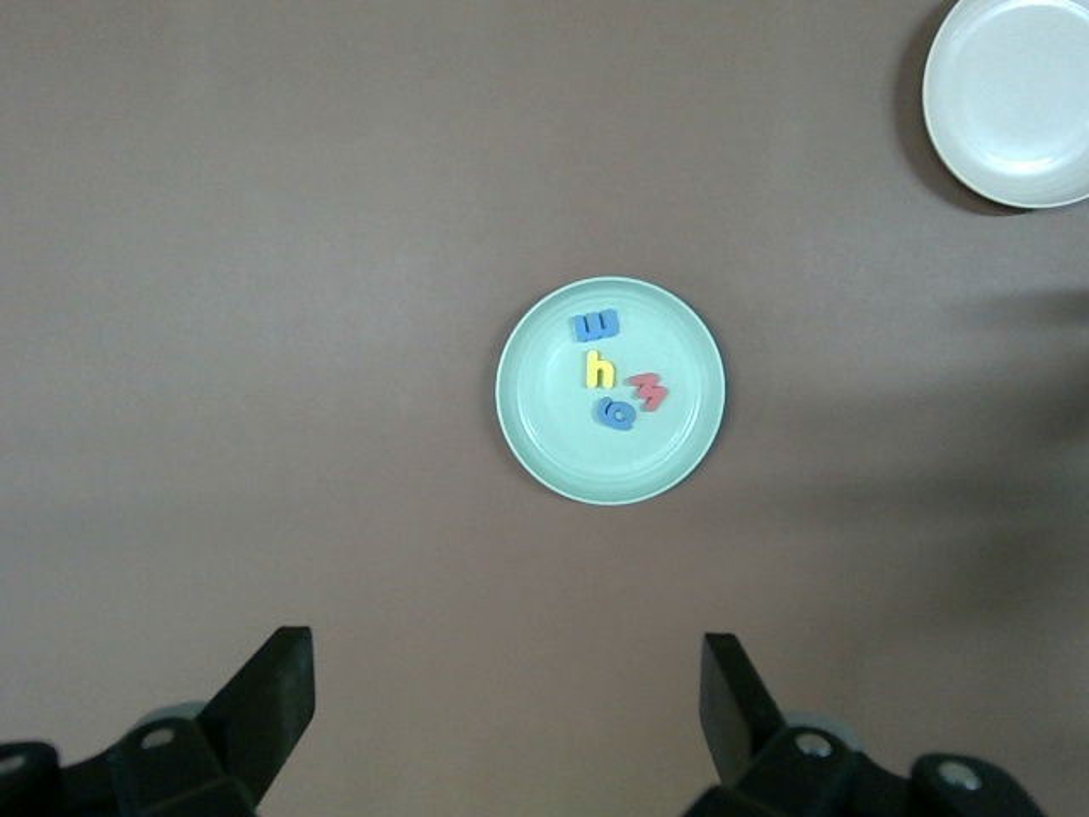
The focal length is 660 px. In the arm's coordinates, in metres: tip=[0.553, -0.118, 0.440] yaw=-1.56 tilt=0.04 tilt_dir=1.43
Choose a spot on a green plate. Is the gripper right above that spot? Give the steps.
Green plate: pixel (569, 438)
Where the gripper would land: (557, 443)
Error right in the image ~ 0.010 m
Error up in the image ~ 0.005 m
Image right, in the arm's axes = (cos(yaw), sin(yaw)) = (cos(-1.56), sin(-1.56)) = (0.011, -1.000)
Image up, in the arm's axes = (-sin(yaw), cos(yaw)) = (1.000, 0.011)
Move = error right * image right + error up * image up = 0.010 * (0.011, -1.000) + 0.005 * (1.000, 0.011) = (0.005, -0.010) m
Target = tip + move = (0.553, -0.118) + (0.005, -0.010) = (0.558, -0.128) m
Length of the move = sqrt(0.005**2 + (-0.010)**2) = 0.011 m
Lined up (within 0.02 m)? 0.011 < 0.02, so yes
